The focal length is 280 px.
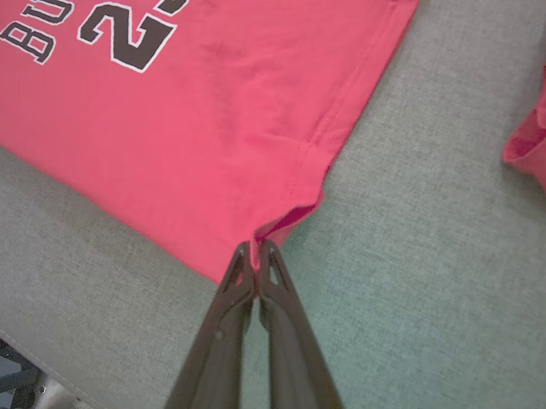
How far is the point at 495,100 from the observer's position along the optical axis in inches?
6.47

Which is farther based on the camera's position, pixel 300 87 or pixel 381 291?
pixel 300 87

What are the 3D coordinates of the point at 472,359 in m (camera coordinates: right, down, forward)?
(0.095, 0.074, 0.131)

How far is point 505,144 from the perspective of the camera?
0.510ft

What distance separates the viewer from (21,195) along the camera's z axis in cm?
18.3

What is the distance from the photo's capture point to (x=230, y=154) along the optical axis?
158 mm

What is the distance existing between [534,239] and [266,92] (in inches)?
6.32

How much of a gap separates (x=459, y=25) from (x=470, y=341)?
0.598ft

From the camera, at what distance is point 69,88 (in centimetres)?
18.6

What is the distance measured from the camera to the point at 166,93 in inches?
6.90

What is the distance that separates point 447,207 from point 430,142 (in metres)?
0.037

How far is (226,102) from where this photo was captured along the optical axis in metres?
0.170

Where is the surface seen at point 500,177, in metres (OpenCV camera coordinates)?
(0.118, -0.014, 0.152)

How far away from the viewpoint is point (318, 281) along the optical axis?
0.479 ft

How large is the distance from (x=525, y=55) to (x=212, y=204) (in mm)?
201

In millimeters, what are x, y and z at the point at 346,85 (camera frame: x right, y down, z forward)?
(42, -68, 169)

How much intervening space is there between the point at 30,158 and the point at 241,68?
0.152m

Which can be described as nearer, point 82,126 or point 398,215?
point 398,215

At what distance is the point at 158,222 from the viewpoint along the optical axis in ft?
0.503

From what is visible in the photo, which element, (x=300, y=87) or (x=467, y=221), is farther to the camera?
(x=300, y=87)

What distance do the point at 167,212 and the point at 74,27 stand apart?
17.1cm
